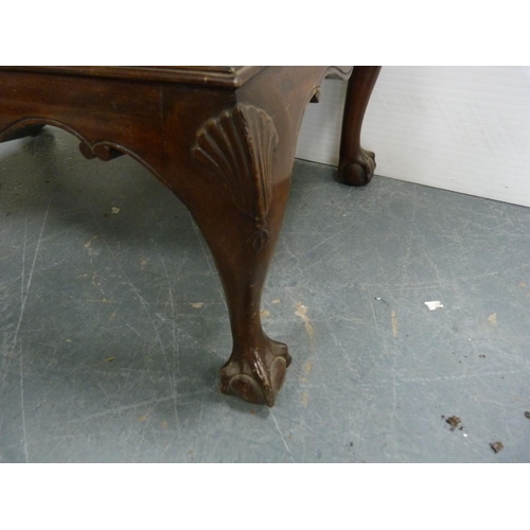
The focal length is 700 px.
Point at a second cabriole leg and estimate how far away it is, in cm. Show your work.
Position in the image: (352, 128)
Edge pixels: (352, 184), (361, 67)
Span in the image = sqrt((361 - 352)**2 + (184 - 67)**2) = 117 px
True span ~ 21.8 cm
Distance from the camera = focal length * true span / span in the image = 700 * 21.8 / 117 = 130.4 cm
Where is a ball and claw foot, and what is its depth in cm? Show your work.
Position in the image: (257, 373)
Edge pixels: (225, 393), (288, 353)
Span in the image = sqrt((288 - 225)**2 + (393 - 353)**2) = 75 px
True span ~ 9.6 cm
Distance from the camera = focal length * true span / span in the image = 700 * 9.6 / 75 = 89.6 cm
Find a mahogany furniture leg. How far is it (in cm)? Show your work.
Position in the image: (243, 239)
Edge pixels: (234, 107), (255, 402)
Span in the image = sqrt((255 - 234)**2 + (402 - 107)**2) = 296 px
True span ~ 32.1 cm
Distance from the camera = focal length * true span / span in the image = 700 * 32.1 / 296 = 75.9 cm
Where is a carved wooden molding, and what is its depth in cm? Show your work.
Position in the image: (242, 160)
Edge pixels: (230, 109), (262, 245)
Span in the image = sqrt((262 - 230)**2 + (245 - 109)**2) = 140 px
True span ~ 14.2 cm
Distance from the camera = focal length * true span / span in the image = 700 * 14.2 / 140 = 71.0 cm
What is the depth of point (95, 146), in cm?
78.2
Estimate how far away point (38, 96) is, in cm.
77.7
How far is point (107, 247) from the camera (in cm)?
119.1
